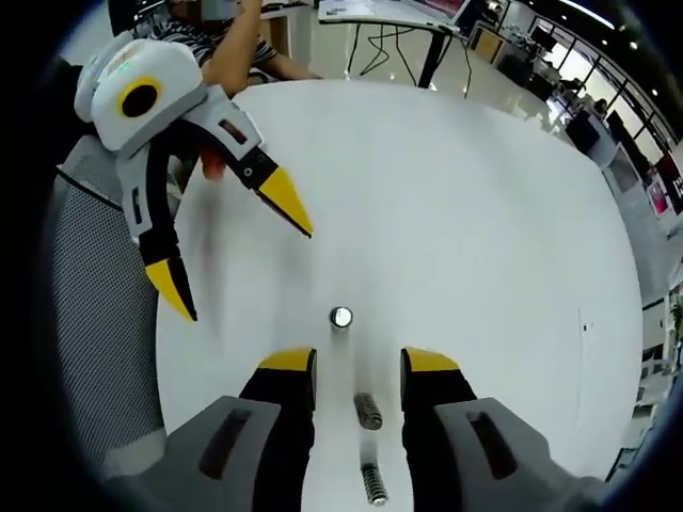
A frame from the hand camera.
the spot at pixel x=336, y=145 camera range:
26.8 cm
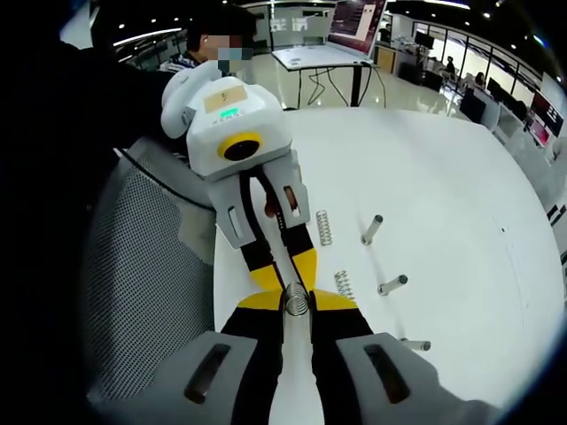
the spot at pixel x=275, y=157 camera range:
14.1 cm
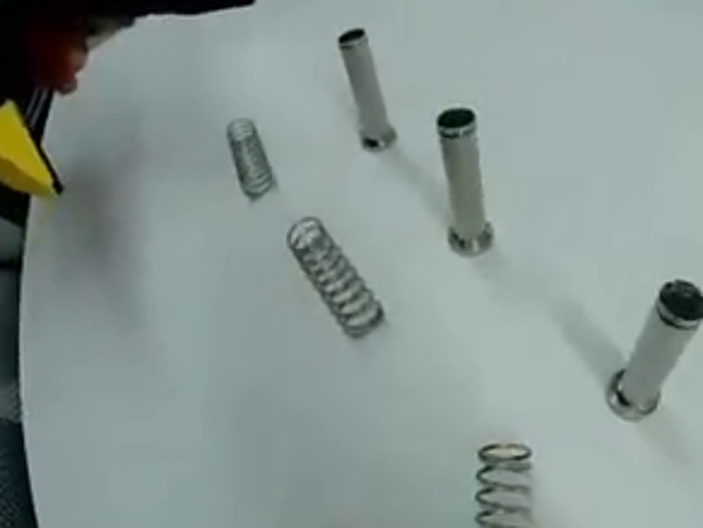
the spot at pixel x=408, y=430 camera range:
14.9 cm
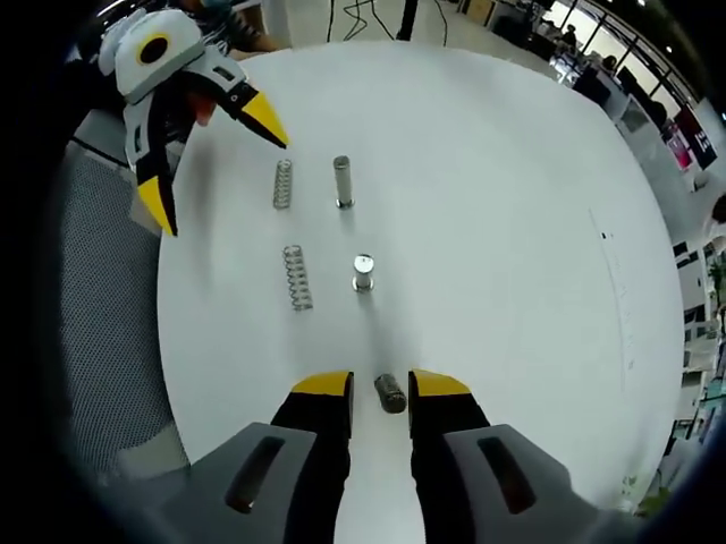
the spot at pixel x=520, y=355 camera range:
18.4 cm
